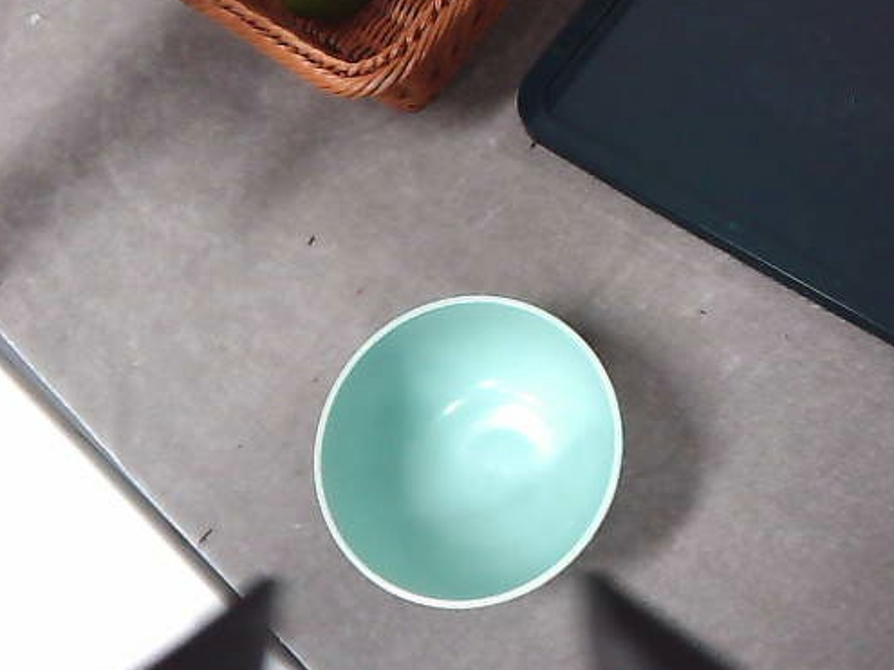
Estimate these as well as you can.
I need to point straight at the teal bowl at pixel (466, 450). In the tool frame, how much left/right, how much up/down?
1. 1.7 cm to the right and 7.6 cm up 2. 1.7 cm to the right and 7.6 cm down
2
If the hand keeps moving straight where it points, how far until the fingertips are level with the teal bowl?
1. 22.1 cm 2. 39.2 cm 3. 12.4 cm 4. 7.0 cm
1
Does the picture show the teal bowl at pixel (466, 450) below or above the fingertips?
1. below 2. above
2
